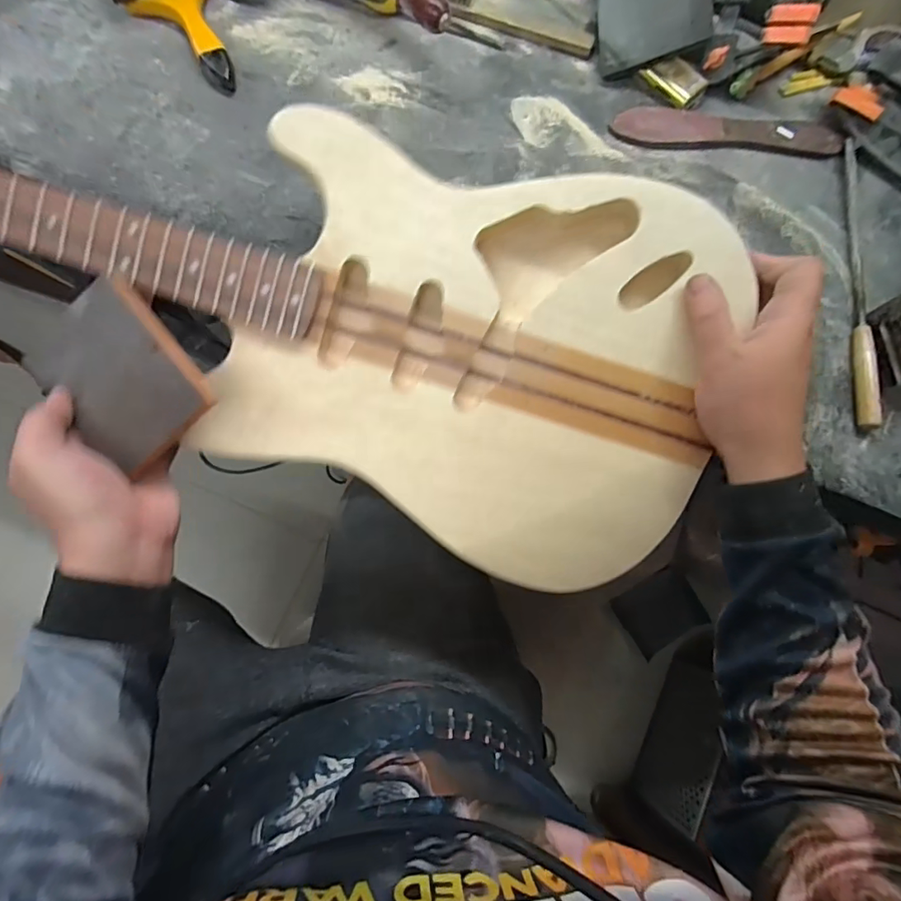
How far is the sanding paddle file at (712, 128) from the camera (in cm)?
48.0
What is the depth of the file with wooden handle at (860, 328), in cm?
44.0
